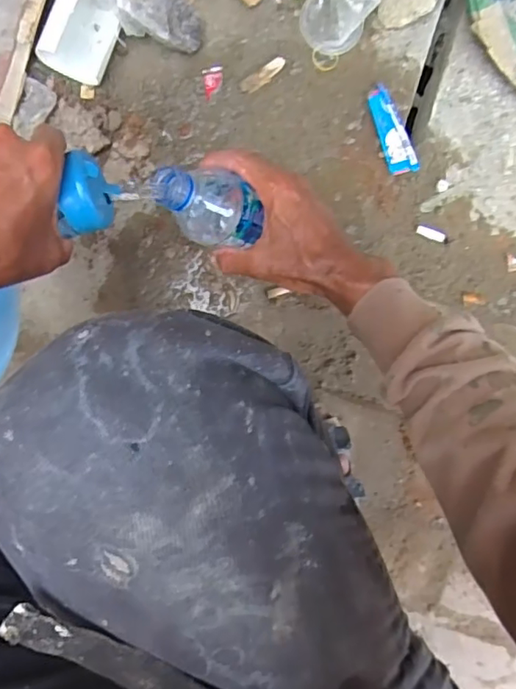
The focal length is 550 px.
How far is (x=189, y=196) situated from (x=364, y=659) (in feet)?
1.098

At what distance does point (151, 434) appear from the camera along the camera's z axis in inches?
8.09

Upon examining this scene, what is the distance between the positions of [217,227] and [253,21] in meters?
0.325

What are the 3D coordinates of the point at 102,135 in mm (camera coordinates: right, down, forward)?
(-174, -234, 619)

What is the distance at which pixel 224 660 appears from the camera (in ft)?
0.778

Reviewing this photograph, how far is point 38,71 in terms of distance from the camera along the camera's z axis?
0.631 meters

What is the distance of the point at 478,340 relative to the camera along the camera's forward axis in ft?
1.283

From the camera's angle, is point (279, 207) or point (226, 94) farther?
point (226, 94)

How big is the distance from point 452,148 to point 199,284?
326 millimetres

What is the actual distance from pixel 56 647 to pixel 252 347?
0.494 ft

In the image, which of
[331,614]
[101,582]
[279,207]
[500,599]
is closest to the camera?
[101,582]

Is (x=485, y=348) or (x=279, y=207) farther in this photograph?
(x=279, y=207)

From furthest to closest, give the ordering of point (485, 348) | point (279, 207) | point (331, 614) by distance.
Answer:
point (279, 207) > point (485, 348) > point (331, 614)

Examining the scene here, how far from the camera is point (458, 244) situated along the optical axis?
632 millimetres

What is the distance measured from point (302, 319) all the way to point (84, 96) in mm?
358

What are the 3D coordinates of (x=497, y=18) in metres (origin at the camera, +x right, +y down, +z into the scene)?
(0.256, -0.348, 0.589)

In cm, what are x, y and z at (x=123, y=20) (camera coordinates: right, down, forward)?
(-14.3, -34.3, 58.6)

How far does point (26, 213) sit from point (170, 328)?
0.162 meters

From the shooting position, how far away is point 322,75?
2.069 feet

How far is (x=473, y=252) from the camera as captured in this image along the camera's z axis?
0.636m

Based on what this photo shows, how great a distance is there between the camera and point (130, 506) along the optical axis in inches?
8.01

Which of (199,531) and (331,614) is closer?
(199,531)

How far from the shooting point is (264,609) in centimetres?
23.6
